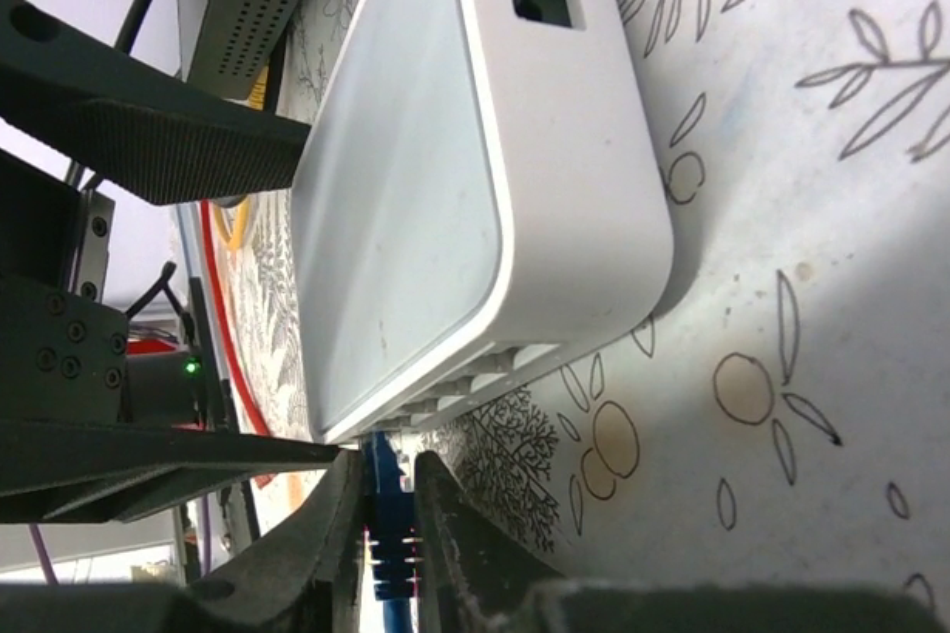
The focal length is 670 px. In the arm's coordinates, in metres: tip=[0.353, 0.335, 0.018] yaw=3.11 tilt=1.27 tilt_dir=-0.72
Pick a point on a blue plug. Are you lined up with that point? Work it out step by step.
Blue plug: at (388, 517)
Where the gripper would land if lowered vertically: (390, 460)
Error right in the picture ≈ 0.013 m
Error up in the picture ≈ -0.007 m
Picture right, in the arm's axes = (cos(yaw), sin(yaw)) = (cos(3.11), sin(3.11)) = (-1.000, 0.032)
Picture up, in the arm's axes = (-sin(yaw), cos(yaw)) = (-0.032, -1.000)
Move = error right × picture right + error up × picture up = 0.013 × (-1.000, 0.032) + (-0.007) × (-0.032, -1.000) = (-0.013, 0.007) m
New position = tip + move = (0.353, 0.335) + (-0.013, 0.007) = (0.340, 0.342) m
Distance to move = √((-0.013)² + 0.007²) = 0.015 m
Lined up (within 0.02 m)? 0.015 < 0.02, so yes
